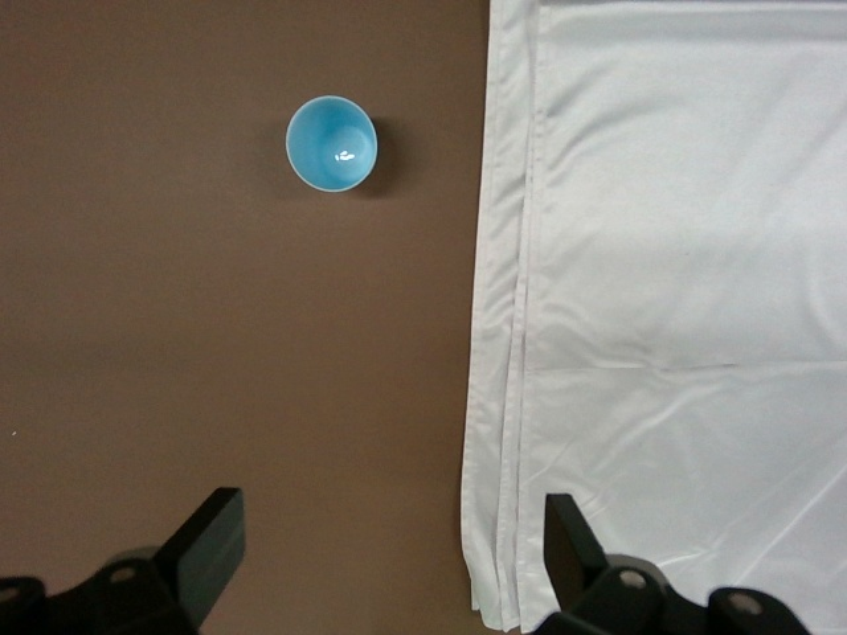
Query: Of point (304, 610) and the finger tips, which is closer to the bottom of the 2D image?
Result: point (304, 610)
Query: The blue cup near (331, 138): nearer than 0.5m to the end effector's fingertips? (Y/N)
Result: Y
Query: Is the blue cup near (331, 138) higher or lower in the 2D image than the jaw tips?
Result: higher
